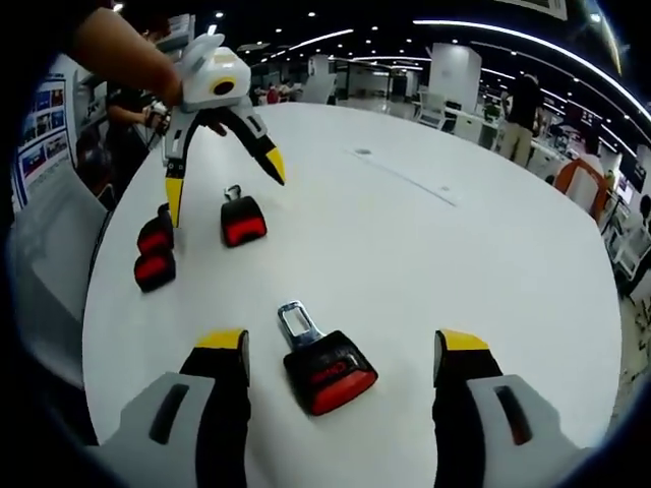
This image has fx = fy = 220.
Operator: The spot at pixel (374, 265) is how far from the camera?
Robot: 21.1 centimeters
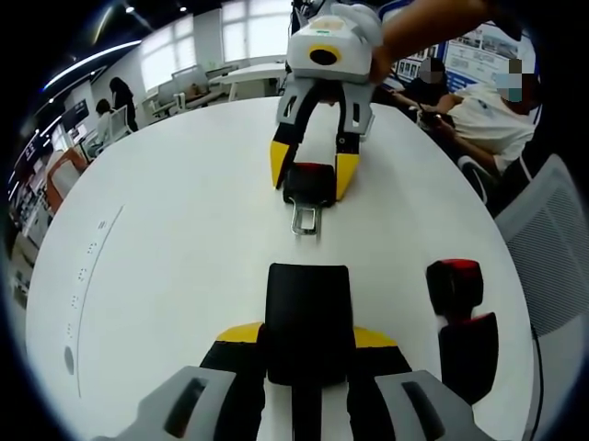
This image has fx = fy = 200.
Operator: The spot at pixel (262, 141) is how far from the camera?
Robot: 27.3 centimeters
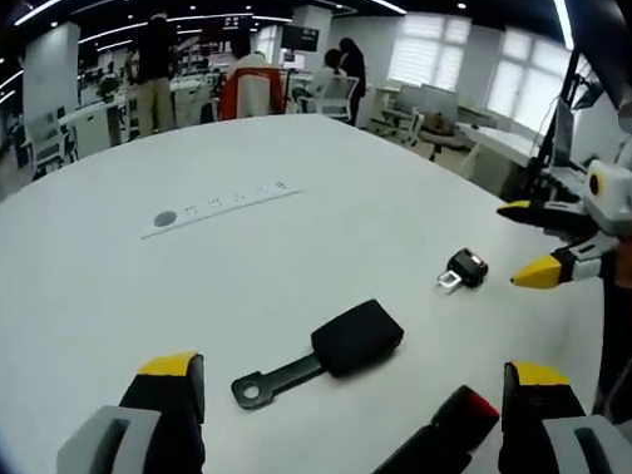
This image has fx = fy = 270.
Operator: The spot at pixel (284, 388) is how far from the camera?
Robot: 20.1 centimeters
